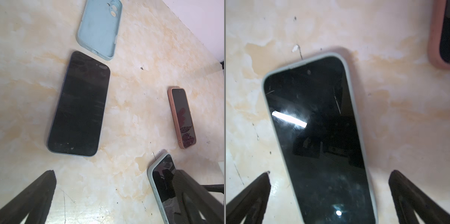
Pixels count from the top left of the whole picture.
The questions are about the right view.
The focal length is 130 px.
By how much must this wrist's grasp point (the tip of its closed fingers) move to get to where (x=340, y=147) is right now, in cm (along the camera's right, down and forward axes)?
(0.9, -1.9, 1.0)

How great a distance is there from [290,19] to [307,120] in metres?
0.079

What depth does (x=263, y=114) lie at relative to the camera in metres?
0.118

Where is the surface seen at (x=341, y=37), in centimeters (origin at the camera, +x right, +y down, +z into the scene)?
(0.2, -5.5, 9.6)

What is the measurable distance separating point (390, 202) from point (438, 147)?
62 mm

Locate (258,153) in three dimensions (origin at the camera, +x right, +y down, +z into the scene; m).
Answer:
(-0.084, 0.041, 0.129)

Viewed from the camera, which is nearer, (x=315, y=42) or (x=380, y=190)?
(x=315, y=42)

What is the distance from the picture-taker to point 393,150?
0.364 ft

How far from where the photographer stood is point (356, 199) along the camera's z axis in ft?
0.379

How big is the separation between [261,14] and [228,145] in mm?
129

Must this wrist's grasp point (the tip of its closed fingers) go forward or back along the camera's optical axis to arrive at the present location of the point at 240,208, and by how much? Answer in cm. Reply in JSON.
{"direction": "back", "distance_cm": 3.2}

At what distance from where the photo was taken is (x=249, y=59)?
0.108 m

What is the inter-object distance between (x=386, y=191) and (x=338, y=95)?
9.3 cm

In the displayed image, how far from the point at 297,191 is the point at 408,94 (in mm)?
127

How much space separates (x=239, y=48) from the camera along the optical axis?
4.21 inches

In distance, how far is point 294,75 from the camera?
0.317 feet

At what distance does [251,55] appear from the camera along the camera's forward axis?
0.107 metres

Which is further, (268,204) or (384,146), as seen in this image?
(268,204)

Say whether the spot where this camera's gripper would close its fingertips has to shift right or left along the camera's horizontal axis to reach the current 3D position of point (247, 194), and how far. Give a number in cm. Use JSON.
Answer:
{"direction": "left", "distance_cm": 4.4}

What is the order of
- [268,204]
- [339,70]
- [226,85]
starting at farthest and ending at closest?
1. [268,204]
2. [226,85]
3. [339,70]

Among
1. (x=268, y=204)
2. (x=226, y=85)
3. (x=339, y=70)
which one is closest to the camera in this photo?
(x=339, y=70)

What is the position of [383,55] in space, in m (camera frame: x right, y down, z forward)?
(0.034, -0.040, 0.096)

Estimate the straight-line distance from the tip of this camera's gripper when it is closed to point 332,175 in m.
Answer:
0.019

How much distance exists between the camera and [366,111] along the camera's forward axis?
106 mm

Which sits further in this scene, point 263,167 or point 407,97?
point 263,167

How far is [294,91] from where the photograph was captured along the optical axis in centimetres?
10.0

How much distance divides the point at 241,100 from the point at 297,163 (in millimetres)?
80
